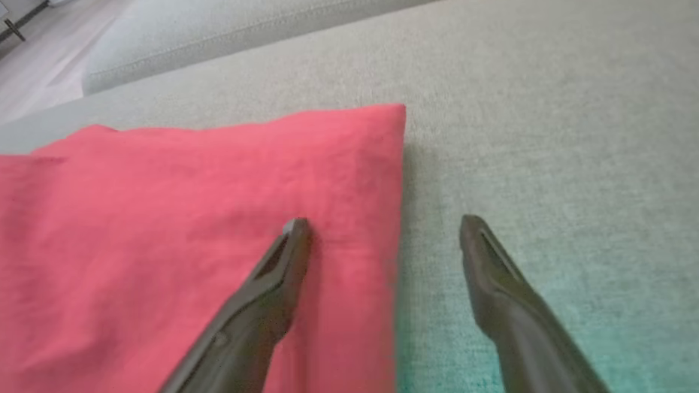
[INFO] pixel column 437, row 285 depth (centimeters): 12.0
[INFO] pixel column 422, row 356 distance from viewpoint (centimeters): 10.7
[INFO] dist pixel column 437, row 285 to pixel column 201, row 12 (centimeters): 51.4
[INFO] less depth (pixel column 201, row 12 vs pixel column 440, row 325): pixel column 440, row 325
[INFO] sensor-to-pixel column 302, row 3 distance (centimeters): 45.6
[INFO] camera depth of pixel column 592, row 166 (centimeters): 13.3
